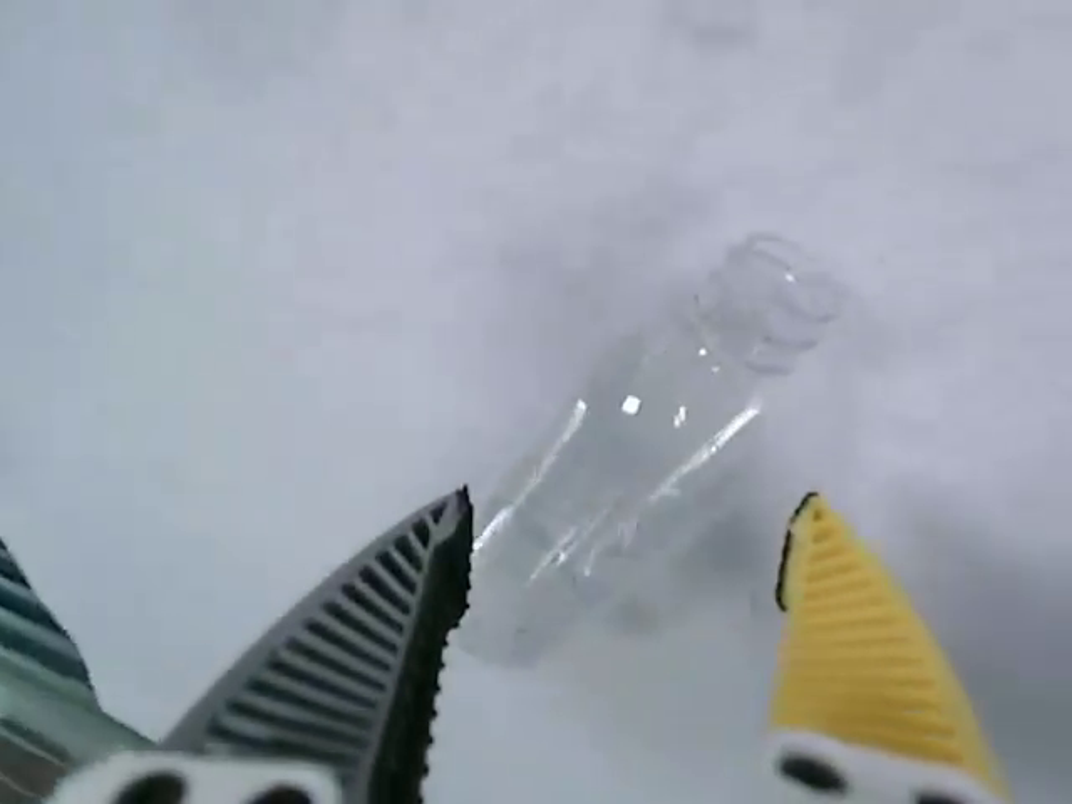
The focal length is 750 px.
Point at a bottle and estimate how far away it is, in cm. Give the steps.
Position in the image: (633, 473)
Endpoints: (575, 397), (716, 521)
Apparent span = sqrt((716 - 575)**2 + (521 - 397)**2) = 188 px
Actual span ~ 4.6 cm
Distance = focal length * actual span / apparent span = 750 * 4.6 / 188 = 18.4 cm
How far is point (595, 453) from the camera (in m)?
0.189
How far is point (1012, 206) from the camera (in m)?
0.122
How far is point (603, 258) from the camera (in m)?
0.158
